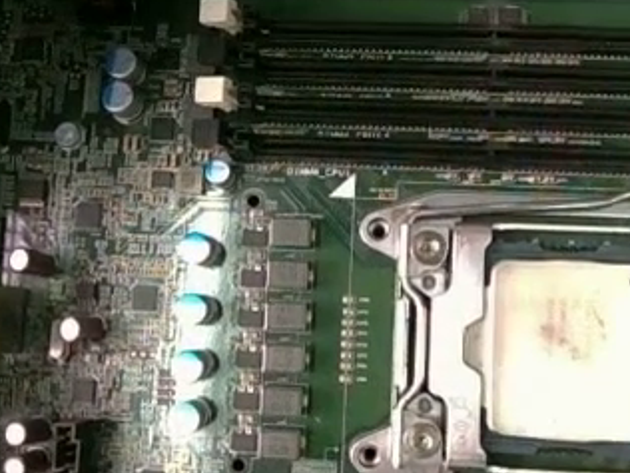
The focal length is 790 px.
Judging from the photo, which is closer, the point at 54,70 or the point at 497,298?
the point at 497,298

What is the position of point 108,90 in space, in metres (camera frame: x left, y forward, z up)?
(0.052, 0.203, 0.037)

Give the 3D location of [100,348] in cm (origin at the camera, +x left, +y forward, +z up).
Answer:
(5.4, 20.3, -2.8)

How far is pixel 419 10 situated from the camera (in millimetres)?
204

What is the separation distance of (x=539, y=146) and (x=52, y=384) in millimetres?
137

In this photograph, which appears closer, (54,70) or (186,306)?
(186,306)

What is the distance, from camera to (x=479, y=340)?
7.35 inches

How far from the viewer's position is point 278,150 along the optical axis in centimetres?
20.2

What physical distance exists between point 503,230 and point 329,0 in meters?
0.07

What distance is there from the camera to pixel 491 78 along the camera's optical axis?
0.646 feet

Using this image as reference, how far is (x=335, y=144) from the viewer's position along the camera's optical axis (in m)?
0.20

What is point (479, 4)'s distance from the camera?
202 millimetres

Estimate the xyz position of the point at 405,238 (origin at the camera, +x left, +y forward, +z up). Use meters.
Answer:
(-0.022, 0.194, 0.000)

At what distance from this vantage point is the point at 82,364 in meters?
0.20

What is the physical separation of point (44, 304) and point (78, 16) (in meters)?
0.08

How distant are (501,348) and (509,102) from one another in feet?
0.20

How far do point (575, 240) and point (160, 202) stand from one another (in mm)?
105

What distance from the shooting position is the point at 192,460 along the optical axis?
197 millimetres

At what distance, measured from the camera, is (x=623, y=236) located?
18.9cm

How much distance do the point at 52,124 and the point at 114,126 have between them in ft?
0.06
